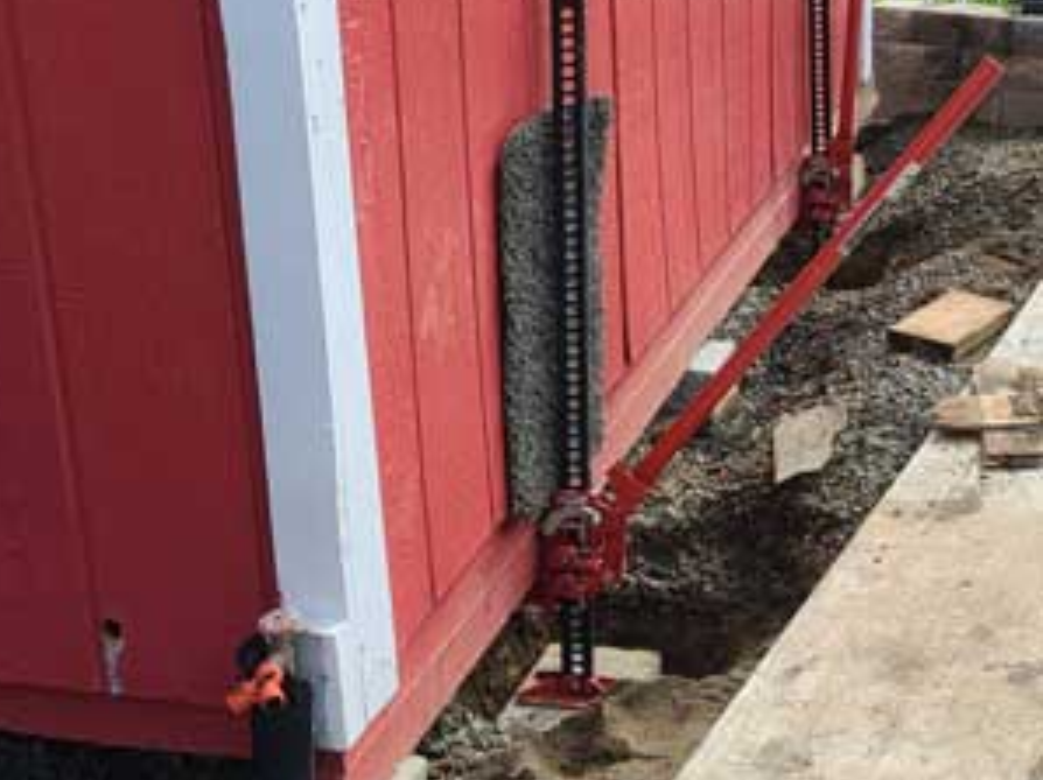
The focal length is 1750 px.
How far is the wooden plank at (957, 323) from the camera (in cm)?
474.2
